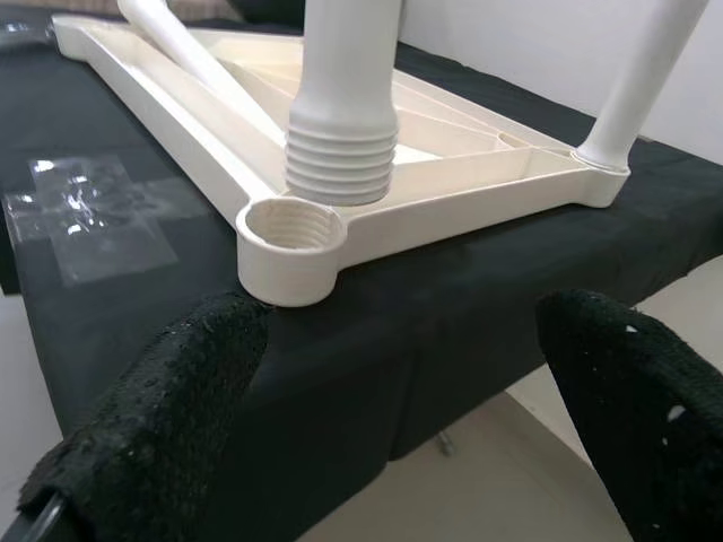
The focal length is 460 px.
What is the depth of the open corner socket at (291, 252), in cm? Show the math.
Real size ~ 5.0 cm
Edge pixels: (238, 252), (340, 252)
Size in the image = 340 - 238 = 102 px
Distance from the camera = focal length * real size / size in the image = 460 * 5.0 / 102 = 22.5 cm
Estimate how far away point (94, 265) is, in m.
0.242
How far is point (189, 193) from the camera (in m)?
0.314
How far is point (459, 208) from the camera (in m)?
0.318
